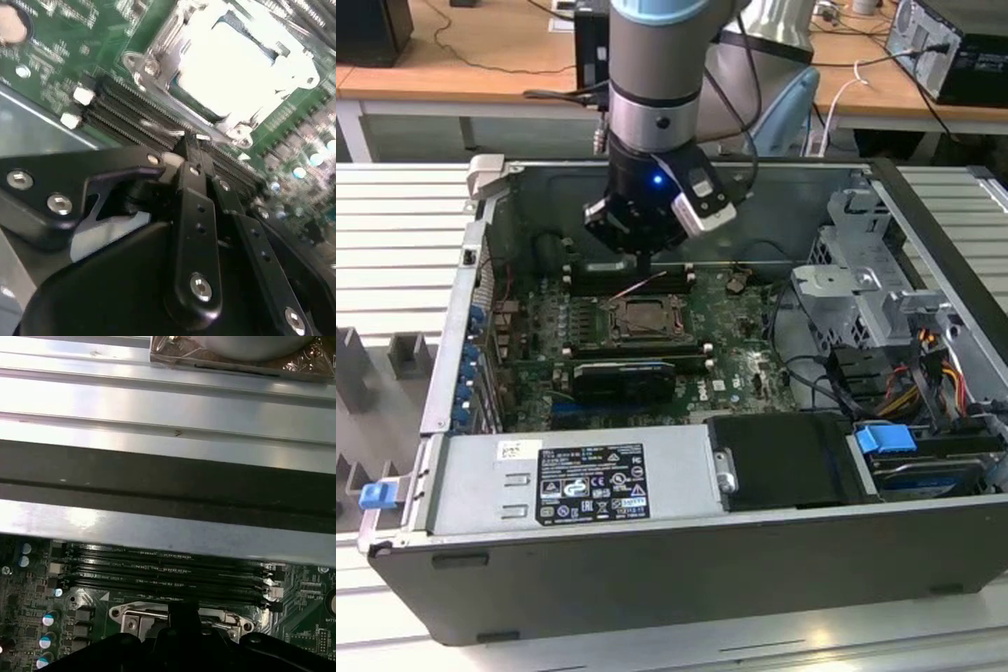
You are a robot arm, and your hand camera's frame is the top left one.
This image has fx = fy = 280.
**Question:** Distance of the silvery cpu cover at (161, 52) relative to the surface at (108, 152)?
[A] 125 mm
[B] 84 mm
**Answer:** B

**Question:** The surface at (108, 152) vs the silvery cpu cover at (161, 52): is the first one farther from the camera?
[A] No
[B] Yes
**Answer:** A

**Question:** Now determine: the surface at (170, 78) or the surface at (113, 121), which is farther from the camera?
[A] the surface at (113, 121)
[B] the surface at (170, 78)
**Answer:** A

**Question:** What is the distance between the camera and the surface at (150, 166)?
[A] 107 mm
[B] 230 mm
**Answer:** A

